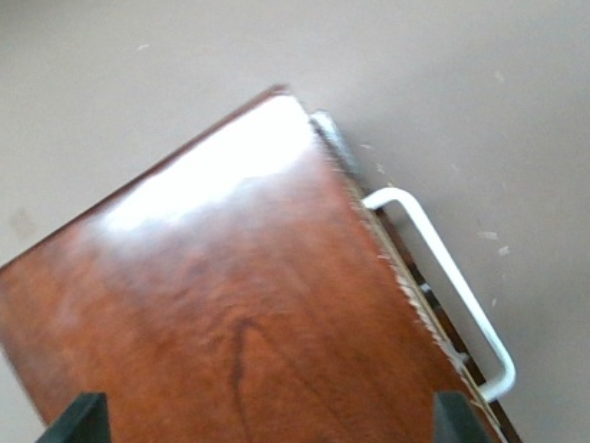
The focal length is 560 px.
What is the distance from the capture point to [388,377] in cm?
34.2

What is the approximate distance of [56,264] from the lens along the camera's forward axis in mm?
360

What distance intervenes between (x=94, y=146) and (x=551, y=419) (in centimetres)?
52.9

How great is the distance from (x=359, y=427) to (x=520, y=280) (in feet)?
0.885

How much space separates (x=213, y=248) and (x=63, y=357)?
126mm

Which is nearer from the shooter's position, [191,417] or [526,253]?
[191,417]

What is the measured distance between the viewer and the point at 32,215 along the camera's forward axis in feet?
1.896

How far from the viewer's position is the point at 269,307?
347 mm

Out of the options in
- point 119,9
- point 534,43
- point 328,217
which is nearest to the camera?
point 328,217

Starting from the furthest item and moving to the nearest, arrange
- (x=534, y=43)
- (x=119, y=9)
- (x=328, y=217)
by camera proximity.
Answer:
(x=119, y=9)
(x=534, y=43)
(x=328, y=217)

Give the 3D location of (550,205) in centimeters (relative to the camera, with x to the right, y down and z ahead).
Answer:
(23.9, -1.5, 53.1)

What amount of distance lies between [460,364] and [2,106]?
0.517 metres

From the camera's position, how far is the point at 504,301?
21.27 inches

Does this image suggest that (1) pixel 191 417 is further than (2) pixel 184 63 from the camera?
No

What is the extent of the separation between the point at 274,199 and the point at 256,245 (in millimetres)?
31

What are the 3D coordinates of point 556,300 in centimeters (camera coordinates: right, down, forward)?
(24.7, 7.5, 53.5)

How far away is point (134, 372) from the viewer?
357 millimetres

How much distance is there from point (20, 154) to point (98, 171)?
3.49 inches

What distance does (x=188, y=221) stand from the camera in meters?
0.350

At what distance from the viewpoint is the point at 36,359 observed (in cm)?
36.4

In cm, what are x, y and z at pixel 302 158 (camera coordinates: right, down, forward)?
(0.4, -3.9, 34.2)

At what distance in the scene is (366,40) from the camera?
53.8 cm

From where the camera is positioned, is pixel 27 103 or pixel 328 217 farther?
pixel 27 103
